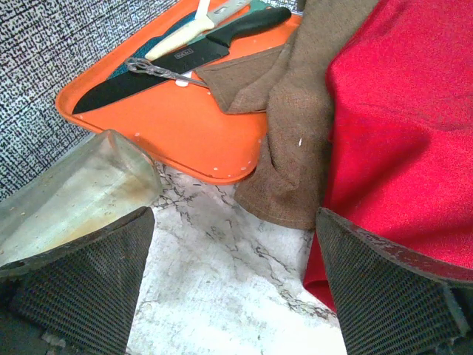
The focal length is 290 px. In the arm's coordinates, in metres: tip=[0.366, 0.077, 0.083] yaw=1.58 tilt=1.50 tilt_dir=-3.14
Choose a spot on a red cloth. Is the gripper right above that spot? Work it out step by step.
Red cloth: at (400, 80)
Going straight down, the gripper lands at: (221, 265)
Error right in the picture: about 0.156 m
Error up in the picture: about 0.150 m
Picture right, in the arm's axes = (cos(yaw), sin(yaw)) = (cos(1.58), sin(1.58)) = (-0.009, 1.000)
Picture up, in the arm's axes = (-sin(yaw), cos(yaw)) = (-1.000, -0.009)
Move = error right * picture right + error up * picture up = 0.156 * (-0.009, 1.000) + 0.150 * (-1.000, -0.009) = (-0.151, 0.155) m
Goal = tip + move = (0.366, 0.077) + (-0.151, 0.155) = (0.215, 0.232) m
Length of the move = sqrt((-0.151)^2 + 0.155^2) = 0.216 m
Lined up (within 0.02 m)? 0.216 >= 0.02, so no
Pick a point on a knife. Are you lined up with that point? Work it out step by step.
Knife: at (212, 47)
Going straight down, the gripper lands at: (221, 265)
Error right in the picture: about -0.020 m
Error up in the picture: about 0.270 m
Picture right, in the arm's axes = (cos(yaw), sin(yaw)) = (cos(1.58), sin(1.58)) = (-0.009, 1.000)
Picture up, in the arm's axes = (-sin(yaw), cos(yaw)) = (-1.000, -0.009)
Move = error right * picture right + error up * picture up = -0.020 * (-0.009, 1.000) + 0.270 * (-1.000, -0.009) = (-0.270, -0.022) m
Goal = tip + move = (0.366, 0.077) + (-0.270, -0.022) = (0.096, 0.055) m
Length of the move = sqrt((-0.270)^2 + (-0.022)^2) = 0.271 m
Lined up (within 0.02 m)? 0.271 >= 0.02, so no
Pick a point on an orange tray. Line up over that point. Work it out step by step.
Orange tray: at (176, 122)
Going straight down, the gripper lands at: (221, 265)
Error right in the picture: about -0.050 m
Error up in the picture: about 0.142 m
Picture right, in the arm's axes = (cos(yaw), sin(yaw)) = (cos(1.58), sin(1.58)) = (-0.009, 1.000)
Picture up, in the arm's axes = (-sin(yaw), cos(yaw)) = (-1.000, -0.009)
Move = error right * picture right + error up * picture up = -0.050 * (-0.009, 1.000) + 0.142 * (-1.000, -0.009) = (-0.142, -0.051) m
Goal = tip + move = (0.366, 0.077) + (-0.142, -0.051) = (0.224, 0.026) m
Length of the move = sqrt((-0.142)^2 + (-0.051)^2) = 0.151 m
Lined up before moving (within 0.02 m)? 0.151 >= 0.02, so no
